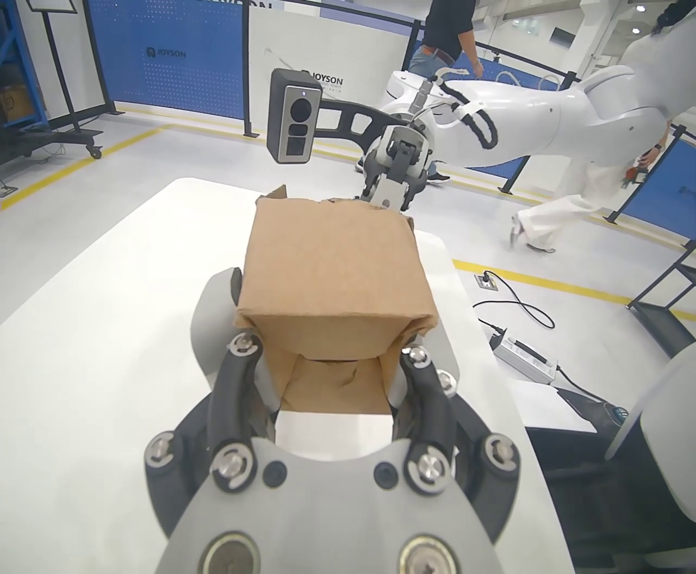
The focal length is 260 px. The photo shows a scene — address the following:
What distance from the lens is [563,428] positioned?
558 mm

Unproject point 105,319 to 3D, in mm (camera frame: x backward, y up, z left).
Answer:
(-280, -31, 255)

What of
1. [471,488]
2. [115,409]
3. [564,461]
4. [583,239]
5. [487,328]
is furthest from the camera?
[583,239]

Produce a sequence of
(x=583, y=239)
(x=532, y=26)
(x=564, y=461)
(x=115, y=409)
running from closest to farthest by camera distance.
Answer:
(x=115, y=409)
(x=564, y=461)
(x=583, y=239)
(x=532, y=26)

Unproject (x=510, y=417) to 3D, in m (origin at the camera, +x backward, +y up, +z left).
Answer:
(-0.301, -0.150, -0.213)

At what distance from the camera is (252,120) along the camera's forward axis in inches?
104.75

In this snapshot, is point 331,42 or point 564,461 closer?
point 564,461

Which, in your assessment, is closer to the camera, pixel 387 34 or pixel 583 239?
pixel 387 34

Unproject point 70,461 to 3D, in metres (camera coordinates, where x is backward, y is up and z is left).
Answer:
(-0.186, -0.134, 0.208)

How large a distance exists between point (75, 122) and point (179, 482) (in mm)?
3370

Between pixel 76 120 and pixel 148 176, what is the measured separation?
1269 mm

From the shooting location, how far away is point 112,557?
15.2 cm

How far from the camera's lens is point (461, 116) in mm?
214

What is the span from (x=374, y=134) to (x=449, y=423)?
269 mm

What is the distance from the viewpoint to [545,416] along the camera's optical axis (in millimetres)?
582

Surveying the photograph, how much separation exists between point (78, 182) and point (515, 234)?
10.343 feet

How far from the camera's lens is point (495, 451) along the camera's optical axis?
66 millimetres

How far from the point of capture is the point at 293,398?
0.117 meters

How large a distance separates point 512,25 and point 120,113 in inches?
207.79

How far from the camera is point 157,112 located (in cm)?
264.7

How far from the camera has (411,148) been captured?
18.3 cm

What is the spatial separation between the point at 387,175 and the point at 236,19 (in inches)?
122.26

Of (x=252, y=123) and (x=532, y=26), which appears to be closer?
(x=252, y=123)
